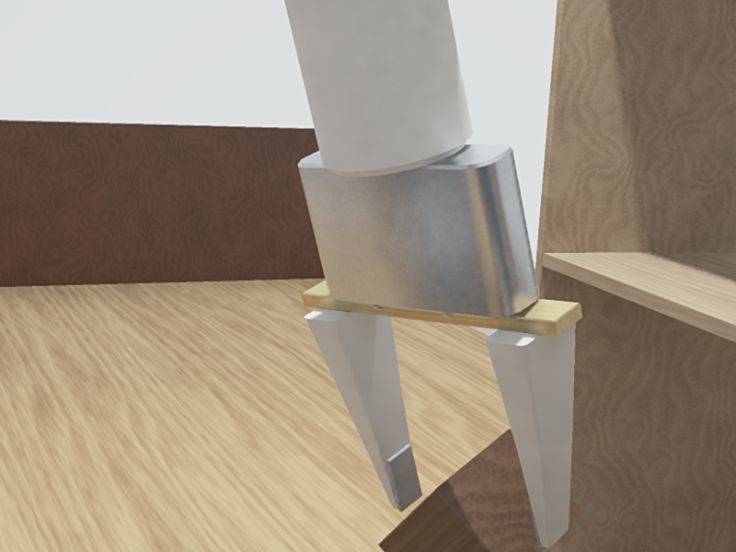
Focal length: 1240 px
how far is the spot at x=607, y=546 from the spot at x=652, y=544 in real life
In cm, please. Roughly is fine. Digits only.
3
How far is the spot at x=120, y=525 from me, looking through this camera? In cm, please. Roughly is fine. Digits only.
88
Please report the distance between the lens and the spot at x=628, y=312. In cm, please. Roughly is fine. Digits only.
69
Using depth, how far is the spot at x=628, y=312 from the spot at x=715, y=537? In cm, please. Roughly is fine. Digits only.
16
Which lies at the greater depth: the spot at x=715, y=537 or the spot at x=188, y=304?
spot at x=188, y=304
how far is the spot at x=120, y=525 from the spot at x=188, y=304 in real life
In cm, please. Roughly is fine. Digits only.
76
